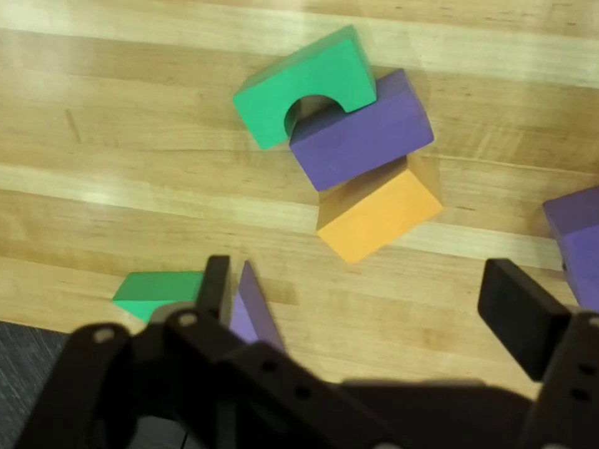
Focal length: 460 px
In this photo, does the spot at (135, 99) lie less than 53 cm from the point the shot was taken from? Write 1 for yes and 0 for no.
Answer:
1
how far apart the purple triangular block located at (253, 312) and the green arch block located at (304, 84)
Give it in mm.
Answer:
193 mm
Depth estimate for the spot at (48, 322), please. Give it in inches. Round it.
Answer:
18 in
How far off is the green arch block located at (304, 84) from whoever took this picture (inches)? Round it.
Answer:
10 in
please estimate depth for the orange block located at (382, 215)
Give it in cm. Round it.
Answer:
29 cm
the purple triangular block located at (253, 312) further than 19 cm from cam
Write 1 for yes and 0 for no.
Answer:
1
